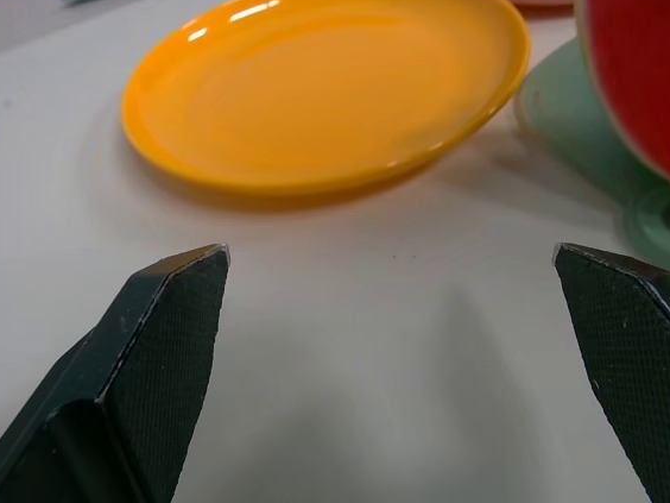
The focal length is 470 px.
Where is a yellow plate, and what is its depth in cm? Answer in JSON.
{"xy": [332, 81], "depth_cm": 25.1}
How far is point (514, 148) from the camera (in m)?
0.193
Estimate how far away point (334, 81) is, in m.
0.250
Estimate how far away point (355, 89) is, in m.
0.241
